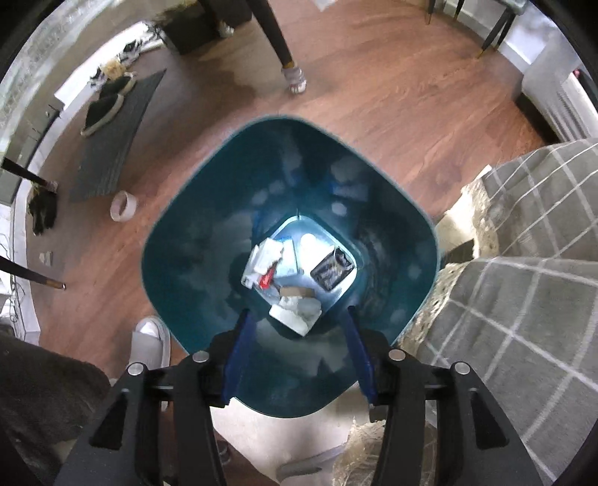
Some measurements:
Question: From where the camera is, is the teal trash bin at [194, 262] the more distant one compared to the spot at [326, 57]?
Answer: Nope.

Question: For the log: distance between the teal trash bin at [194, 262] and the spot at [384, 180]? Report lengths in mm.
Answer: 239 millimetres.

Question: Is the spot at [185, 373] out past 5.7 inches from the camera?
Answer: Nope.

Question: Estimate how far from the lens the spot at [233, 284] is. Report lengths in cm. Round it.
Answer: 39 centimetres.

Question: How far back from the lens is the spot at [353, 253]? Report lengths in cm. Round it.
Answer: 43 centimetres.

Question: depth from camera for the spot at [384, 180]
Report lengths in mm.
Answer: 173 millimetres.

